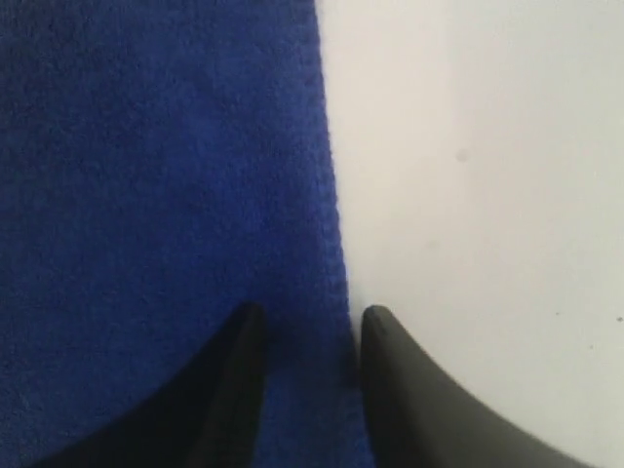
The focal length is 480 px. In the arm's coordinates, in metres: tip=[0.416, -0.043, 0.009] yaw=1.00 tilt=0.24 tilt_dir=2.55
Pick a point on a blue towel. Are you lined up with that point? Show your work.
Blue towel: at (168, 192)
Spot straight below the gripper: (308, 340)
Offset right in the image ≈ -0.033 m
Offset up in the image ≈ 0.037 m
Image right, in the arm's axes = (cos(yaw), sin(yaw)) = (cos(1.00), sin(1.00)) = (0.540, 0.841)
Image up, in the arm's axes = (-sin(yaw), cos(yaw)) = (-0.841, 0.540)
Move = offset right × image right + offset up × image up = -0.033 × (0.540, 0.841) + 0.037 × (-0.841, 0.540) = (-0.049, -0.008) m
New position = tip + move = (0.416, -0.043) + (-0.049, -0.008) = (0.367, -0.051) m
Distance to move = √((-0.049)² + (-0.008)²) = 0.050 m
Lined up (within 0.02 m)? 0.050 ≥ 0.02, so no
